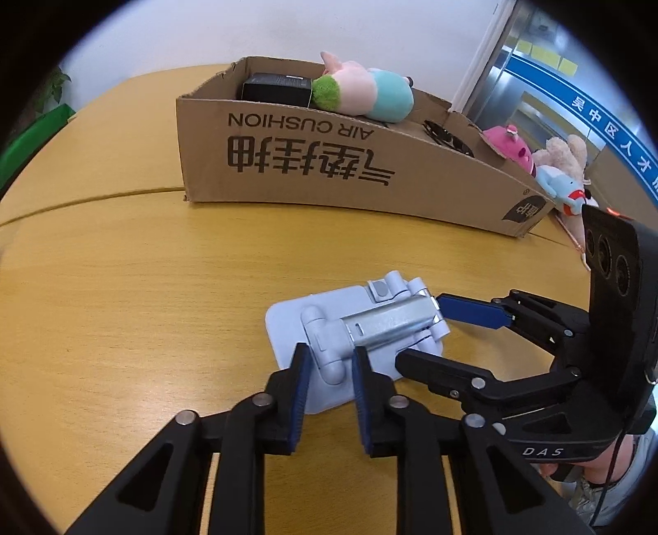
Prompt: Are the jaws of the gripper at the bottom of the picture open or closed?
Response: Partly open

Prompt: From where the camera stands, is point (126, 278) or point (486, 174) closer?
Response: point (126, 278)

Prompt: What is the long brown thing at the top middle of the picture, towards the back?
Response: It is an open cardboard box with dark printed lettering on its side.

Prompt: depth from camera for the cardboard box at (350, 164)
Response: 6.7 inches

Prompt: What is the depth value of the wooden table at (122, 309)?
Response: 4.7 inches

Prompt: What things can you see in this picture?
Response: Cardboard box, plush toys, folding stand, grippers, wooden table, part of a hand

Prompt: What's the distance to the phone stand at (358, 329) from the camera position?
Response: 5.2 inches

